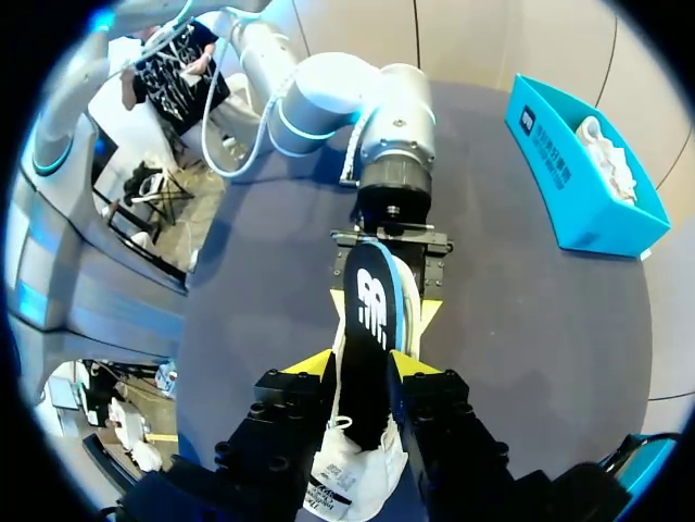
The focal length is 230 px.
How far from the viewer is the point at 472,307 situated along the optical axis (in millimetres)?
263

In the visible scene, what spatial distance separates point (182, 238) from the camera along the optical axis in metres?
1.477

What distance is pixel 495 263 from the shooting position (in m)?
0.279

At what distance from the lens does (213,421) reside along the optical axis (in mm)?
241

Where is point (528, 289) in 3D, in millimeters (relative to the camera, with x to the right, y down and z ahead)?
(230, 31, 256)

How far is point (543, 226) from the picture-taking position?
28.6cm

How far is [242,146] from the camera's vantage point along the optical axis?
120.4 centimetres

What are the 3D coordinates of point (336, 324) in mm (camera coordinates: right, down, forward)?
(-34, 72, 281)

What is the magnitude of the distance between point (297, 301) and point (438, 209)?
0.245m

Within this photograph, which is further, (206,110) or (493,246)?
(206,110)

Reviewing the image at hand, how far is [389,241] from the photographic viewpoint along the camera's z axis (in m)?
0.238

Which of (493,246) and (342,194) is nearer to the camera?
(493,246)

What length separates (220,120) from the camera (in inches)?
36.63

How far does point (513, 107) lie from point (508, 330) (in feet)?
1.568

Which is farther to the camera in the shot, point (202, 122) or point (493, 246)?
point (202, 122)

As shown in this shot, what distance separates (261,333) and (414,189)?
10.51 inches

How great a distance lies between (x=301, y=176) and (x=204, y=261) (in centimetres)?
24.4
